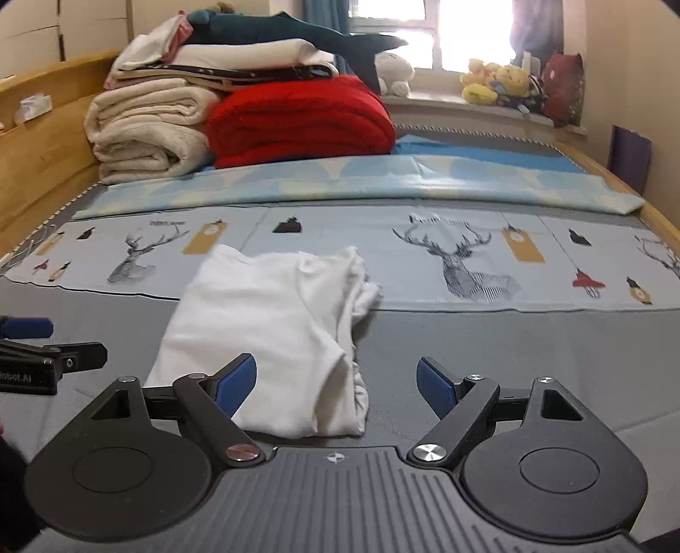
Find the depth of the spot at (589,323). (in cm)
34.6
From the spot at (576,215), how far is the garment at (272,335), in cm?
75.4
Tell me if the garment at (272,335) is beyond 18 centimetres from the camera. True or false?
True
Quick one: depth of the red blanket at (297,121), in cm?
81.5
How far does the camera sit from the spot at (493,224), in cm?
57.4
